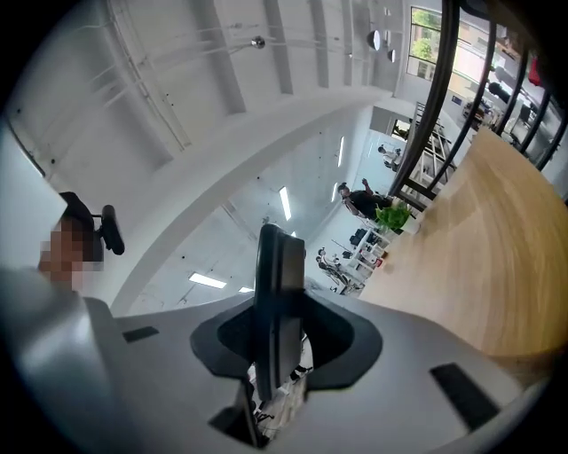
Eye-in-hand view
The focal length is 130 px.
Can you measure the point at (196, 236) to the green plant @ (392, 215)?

approximately 9.7ft

